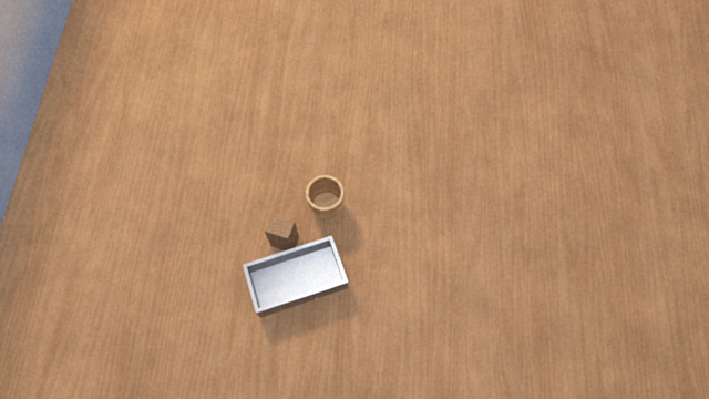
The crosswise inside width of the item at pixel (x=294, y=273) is 5.9 cm.
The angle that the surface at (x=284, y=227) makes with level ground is 1 deg.
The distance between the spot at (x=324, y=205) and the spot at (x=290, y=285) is 12.4 cm.
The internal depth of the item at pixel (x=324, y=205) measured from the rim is 4.4 cm.
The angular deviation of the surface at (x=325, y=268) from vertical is 90 deg.
